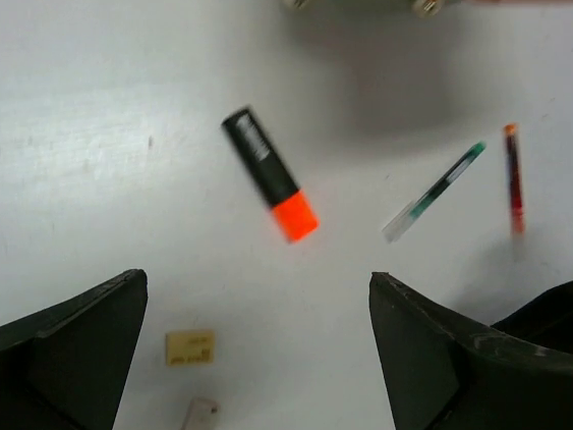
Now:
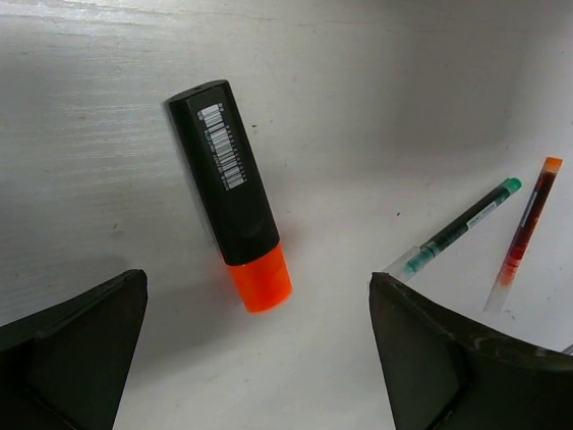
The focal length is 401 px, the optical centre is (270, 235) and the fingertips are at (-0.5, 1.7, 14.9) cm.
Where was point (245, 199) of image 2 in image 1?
[272, 164]
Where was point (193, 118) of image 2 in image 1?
[234, 127]
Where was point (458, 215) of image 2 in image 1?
[442, 175]
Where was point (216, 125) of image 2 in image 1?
[246, 128]
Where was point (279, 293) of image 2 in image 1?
[307, 226]
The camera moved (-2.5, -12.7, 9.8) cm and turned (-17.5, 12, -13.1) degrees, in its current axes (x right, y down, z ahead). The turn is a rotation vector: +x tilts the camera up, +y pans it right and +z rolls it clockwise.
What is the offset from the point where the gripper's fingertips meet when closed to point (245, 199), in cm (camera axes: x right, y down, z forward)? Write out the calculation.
In image 1: (272, 164)
Lens distortion: small
With the camera's turn undone = (272, 164) rotated by (17.5, -12, 13.1) degrees = (216, 16)
Shift in y = 16 - 199 = -183 px
Pixels from centre = 16 - 235 = -219 px
Depth = (focal length * move down - pixels from centre * move ahead) / shift = (401 * (-12.7) - (-219) * 9.8) / (-183) = (-5092.7 - (-2146.2)) / (-183) = -2946.5 / (-183) = 16.1 cm
Right of the camera = (x - centre x) * depth / focal length = (245 - 270) * 16.1 / 401 = -1.0 cm
Down from the camera = (y - centre y) * depth / focal length = (199 - 235) * 16.1 / 401 = -1.4 cm
From the fingertips = (right, down, depth) - fingertips = (-1.0, -1.4, 16.1) - (-0.5, 1.7, 14.9) = (-0.5, -3.1, 1.2) cm
Would closing now pinch that exact spot? no
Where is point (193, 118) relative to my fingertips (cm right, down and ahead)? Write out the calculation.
In image 1: (234, 127)
Lens distortion: small
With the camera's turn undone = (234, 127) rotated by (17.5, -12, 13.1) degrees = (181, -46)
Shift in y = -46 - 118 = -164 px
Pixels from centre = -46 - 235 = -281 px
Depth = (focal length * move down - pixels from centre * move ahead) / shift = (401 * (-12.7) - (-281) * 9.8) / (-164) = (-5092.7 - (-2753.8)) / (-164) = -2338.9 / (-164) = 14.3 cm
Right of the camera = (x - centre x) * depth / focal length = (193 - 270) * 14.3 / 401 = -2.7 cm
Down from the camera = (y - centre y) * depth / focal length = (118 - 235) * 14.3 / 401 = -4.2 cm
From the fingertips = (right, down, depth) - fingertips = (-2.7, -4.2, 14.3) - (-0.5, 1.7, 14.9) = (-2.2, -5.9, -0.6) cm
Would closing now pinch that exact spot? no
